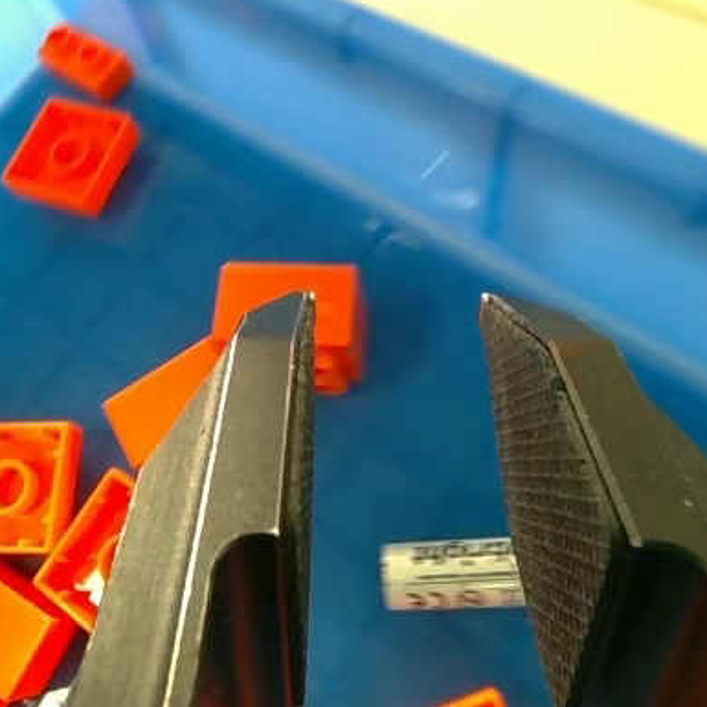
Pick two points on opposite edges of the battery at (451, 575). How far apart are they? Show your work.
True span ≈ 1.3 cm
Opposite edges: (450, 541), (453, 609)
Apparent span = √((453 - 450)² + (609 - 541)²) = 68 px
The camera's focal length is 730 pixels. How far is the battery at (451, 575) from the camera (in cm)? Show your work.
Depth = focal length · true span / apparent span = 730 · 1.3 / 68 = 14.0 cm
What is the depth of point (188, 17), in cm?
18.5
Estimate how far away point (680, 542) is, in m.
0.057
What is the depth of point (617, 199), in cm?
13.7
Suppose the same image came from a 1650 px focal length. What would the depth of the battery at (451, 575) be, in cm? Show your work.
Depth = focal length · true span / apparent span = 1650 · 1.3 / 68 = 31.5 cm
